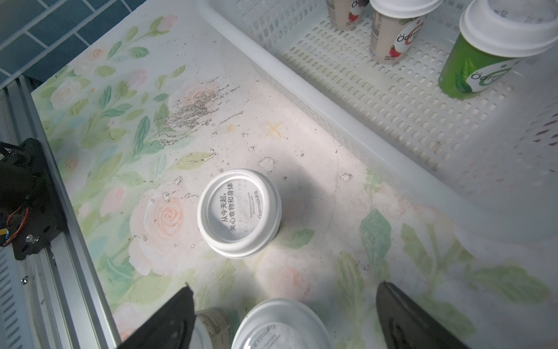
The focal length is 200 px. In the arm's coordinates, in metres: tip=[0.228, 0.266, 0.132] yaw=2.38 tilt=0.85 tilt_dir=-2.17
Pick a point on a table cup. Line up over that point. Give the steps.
Table cup: at (281, 327)
Going straight down, the gripper lands at: (302, 276)
Error right in the image ≈ -0.009 m
Error up in the image ≈ -0.025 m
Image right, in the arm's axes = (cos(yaw), sin(yaw)) = (cos(2.38), sin(2.38)) = (-0.724, 0.690)
Image up, in the arm's axes = (-sin(yaw), cos(yaw)) = (-0.690, -0.724)
Move = error right × image right + error up × image up = -0.009 × (-0.724, 0.690) + (-0.025) × (-0.690, -0.724) = (0.024, 0.012) m
Target = tip + move = (0.228, 0.266) + (0.024, 0.012) = (0.252, 0.278) m
Length of the move = √(0.024² + 0.012²) = 0.027 m
Lined up to begin with (within 0.02 m)? 0.027 ≥ 0.02, so no
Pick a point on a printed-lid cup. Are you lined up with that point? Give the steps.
Printed-lid cup: at (240, 213)
Going straight down, the gripper lands at: (302, 276)
Error right in the image ≈ -0.046 m
Error up in the image ≈ 0.048 m
Image right, in the arm's axes = (cos(yaw), sin(yaw)) = (cos(2.38), sin(2.38)) = (-0.724, 0.690)
Image up, in the arm's axes = (-sin(yaw), cos(yaw)) = (-0.690, -0.724)
Move = error right × image right + error up × image up = -0.046 × (-0.724, 0.690) + 0.048 × (-0.690, -0.724) = (0.000, -0.066) m
Target = tip + move = (0.228, 0.266) + (0.000, -0.066) = (0.228, 0.200) m
Length of the move = √(0.000² + (-0.066)²) = 0.066 m
Lined up (within 0.02 m)? 0.066 ≥ 0.02, so no
